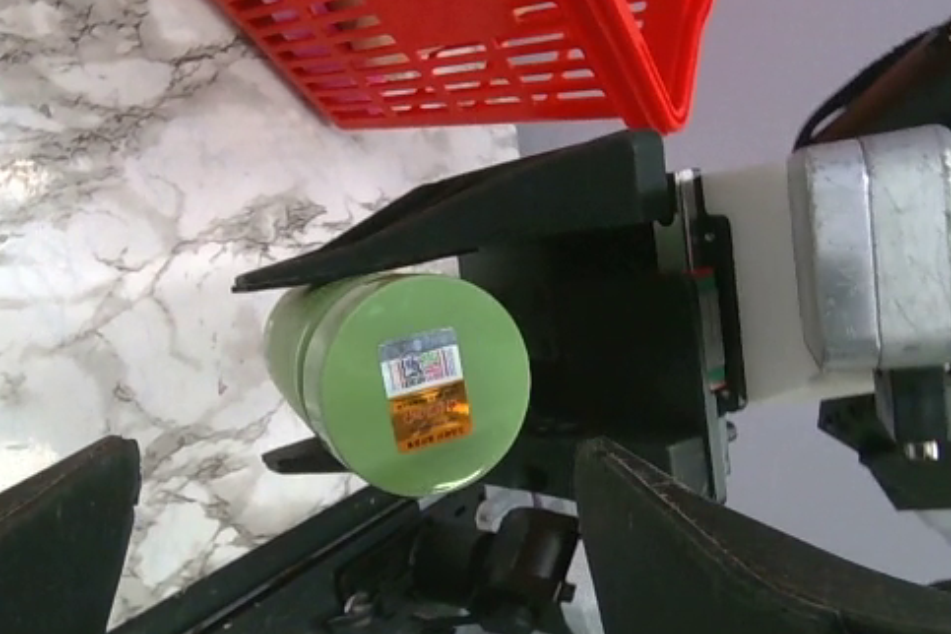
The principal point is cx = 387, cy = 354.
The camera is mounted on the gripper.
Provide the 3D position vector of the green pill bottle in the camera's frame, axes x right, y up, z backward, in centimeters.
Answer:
(0.4, -0.3, -16.6)
